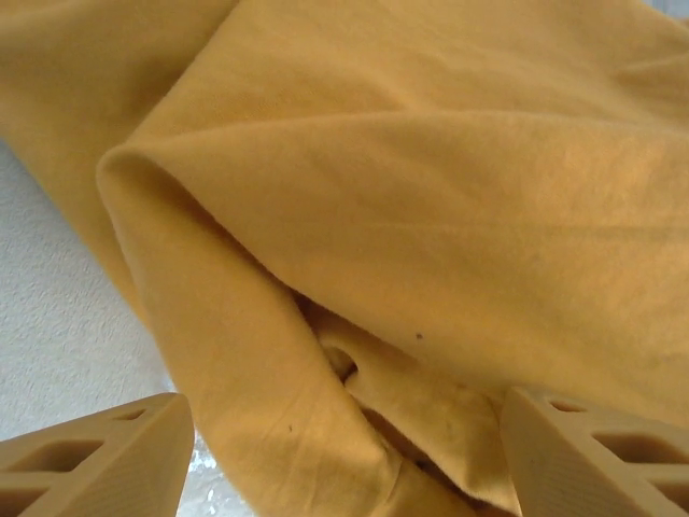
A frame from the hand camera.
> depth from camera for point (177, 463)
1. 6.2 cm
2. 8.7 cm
2.
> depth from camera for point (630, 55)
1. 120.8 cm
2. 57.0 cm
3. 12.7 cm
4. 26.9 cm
3.
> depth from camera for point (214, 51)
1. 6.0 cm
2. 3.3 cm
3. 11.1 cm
3.
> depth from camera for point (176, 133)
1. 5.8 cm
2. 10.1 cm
2.
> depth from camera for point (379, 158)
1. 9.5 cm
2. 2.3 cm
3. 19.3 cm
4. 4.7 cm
1.
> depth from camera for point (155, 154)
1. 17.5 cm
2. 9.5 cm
2.
